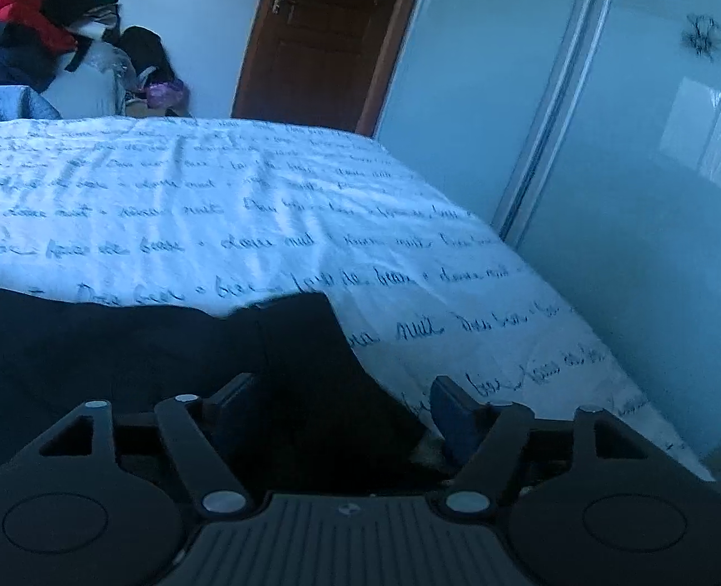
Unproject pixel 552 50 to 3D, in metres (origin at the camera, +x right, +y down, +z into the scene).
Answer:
(0.444, -0.548, 0.750)

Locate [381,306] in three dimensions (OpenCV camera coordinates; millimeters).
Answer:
(16, 11, 324)

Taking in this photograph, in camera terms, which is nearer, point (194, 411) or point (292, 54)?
point (194, 411)

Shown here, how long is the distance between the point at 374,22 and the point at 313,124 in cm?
77.4

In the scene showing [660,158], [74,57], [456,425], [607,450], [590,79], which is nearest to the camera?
[607,450]

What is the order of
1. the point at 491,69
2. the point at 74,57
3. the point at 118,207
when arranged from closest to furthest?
the point at 118,207
the point at 491,69
the point at 74,57

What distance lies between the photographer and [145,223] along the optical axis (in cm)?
33.3

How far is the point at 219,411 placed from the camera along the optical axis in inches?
4.01

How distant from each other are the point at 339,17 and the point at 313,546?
262.7cm

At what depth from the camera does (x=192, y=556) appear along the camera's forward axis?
4.5cm

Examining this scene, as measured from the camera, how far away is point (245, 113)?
2.21 meters

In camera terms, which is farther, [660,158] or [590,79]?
[590,79]

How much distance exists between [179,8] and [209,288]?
2.29 m

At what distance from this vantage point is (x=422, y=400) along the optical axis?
0.26 metres

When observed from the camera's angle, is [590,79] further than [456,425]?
Yes

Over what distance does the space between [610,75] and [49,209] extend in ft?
3.06

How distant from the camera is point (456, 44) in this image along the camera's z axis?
105.3 cm

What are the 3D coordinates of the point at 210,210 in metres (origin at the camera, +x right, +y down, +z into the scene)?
(-0.147, -0.080, 0.381)

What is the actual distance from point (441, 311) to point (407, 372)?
8.6cm

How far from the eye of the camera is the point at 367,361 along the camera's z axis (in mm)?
273

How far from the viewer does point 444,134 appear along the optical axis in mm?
1127

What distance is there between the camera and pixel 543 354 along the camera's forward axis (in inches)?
12.76

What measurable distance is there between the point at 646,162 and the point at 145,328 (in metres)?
0.79
